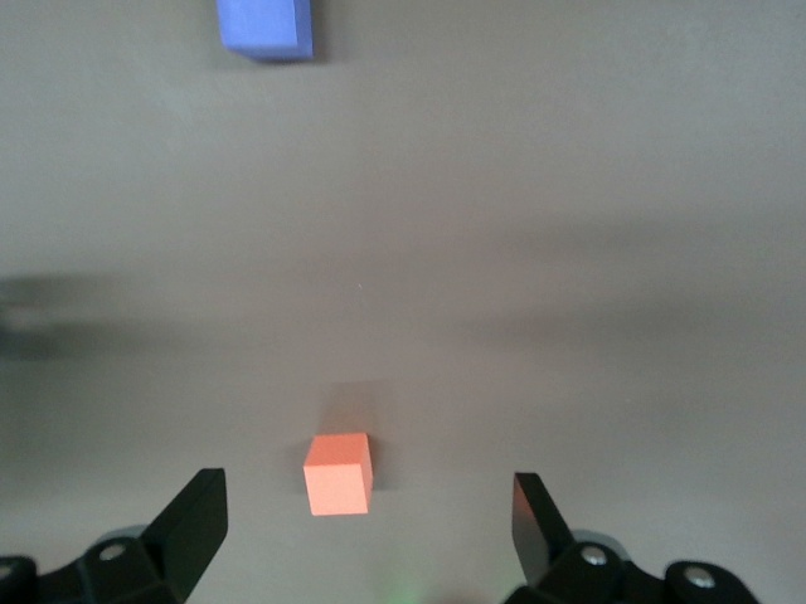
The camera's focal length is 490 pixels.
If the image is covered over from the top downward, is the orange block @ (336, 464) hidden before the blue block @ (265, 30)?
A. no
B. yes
A

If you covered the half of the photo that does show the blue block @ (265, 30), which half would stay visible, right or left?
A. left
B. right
B

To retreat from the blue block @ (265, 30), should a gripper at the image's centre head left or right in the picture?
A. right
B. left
A

